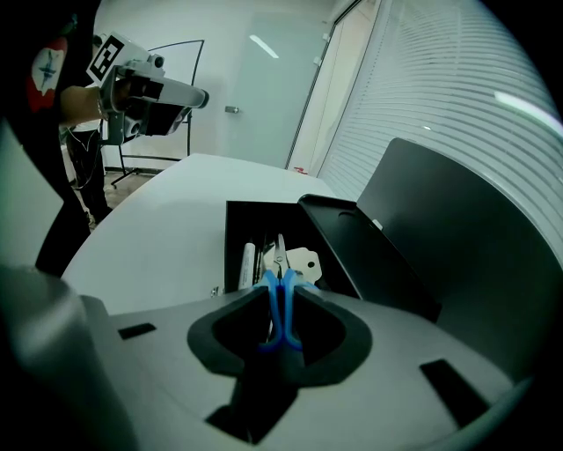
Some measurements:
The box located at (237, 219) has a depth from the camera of nineteen centimetres.
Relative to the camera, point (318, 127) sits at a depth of one hundred thirty-nine centimetres.
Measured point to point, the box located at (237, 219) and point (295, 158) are one hundred sixty centimetres apart.
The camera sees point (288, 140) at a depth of one hundred thirty-seven centimetres.
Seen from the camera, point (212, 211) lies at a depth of twenty-four centimetres.
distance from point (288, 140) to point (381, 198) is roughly one hundred forty-two centimetres
